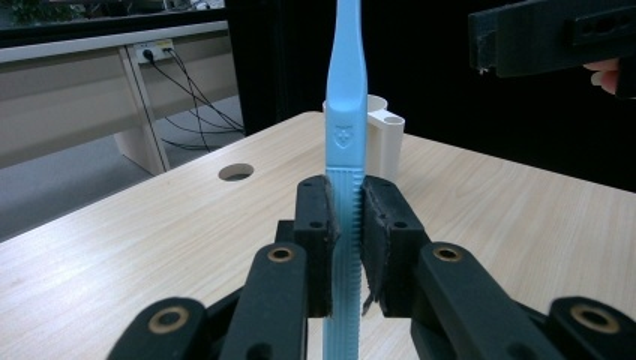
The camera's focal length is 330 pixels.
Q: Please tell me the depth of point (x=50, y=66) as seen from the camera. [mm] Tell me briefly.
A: About 1115 mm from the camera.
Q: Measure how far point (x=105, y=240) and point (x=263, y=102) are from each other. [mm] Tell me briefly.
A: Around 1196 mm.
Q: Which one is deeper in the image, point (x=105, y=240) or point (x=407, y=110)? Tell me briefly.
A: Probably point (x=407, y=110).
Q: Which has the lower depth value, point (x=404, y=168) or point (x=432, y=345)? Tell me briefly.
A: Should be point (x=432, y=345).
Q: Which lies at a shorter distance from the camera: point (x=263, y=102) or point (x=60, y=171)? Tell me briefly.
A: Should be point (x=263, y=102).
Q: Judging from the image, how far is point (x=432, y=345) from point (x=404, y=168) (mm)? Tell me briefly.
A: 393 mm
